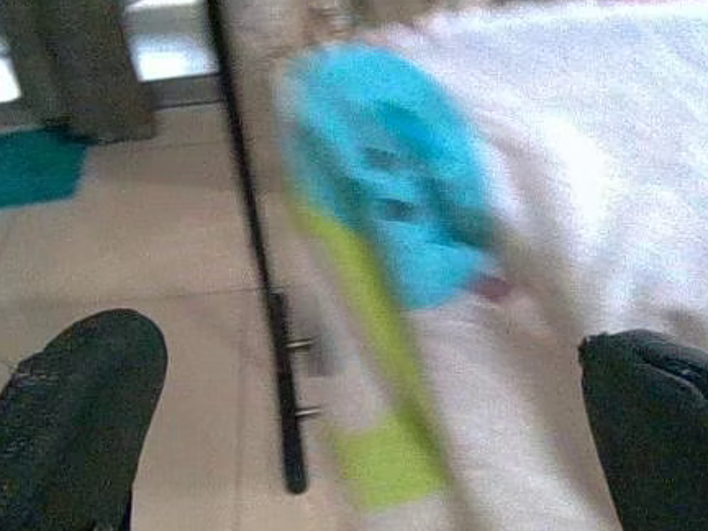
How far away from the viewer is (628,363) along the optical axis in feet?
0.28

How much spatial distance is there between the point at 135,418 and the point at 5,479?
0.080ft

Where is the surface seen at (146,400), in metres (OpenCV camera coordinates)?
(-0.028, 0.019, 0.089)

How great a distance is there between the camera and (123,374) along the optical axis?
0.08m

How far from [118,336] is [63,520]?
0.091 feet

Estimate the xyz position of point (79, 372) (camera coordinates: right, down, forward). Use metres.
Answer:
(-0.031, 0.012, 0.072)

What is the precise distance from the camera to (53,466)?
6.1 centimetres

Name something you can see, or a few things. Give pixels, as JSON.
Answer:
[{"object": "white garment", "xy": [571, 313]}]

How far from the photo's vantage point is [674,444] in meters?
0.08

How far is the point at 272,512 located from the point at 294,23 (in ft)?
2.10

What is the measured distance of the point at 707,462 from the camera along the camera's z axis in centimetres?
7.3

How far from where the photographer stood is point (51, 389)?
69mm

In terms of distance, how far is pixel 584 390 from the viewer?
0.321ft

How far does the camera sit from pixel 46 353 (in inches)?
3.13
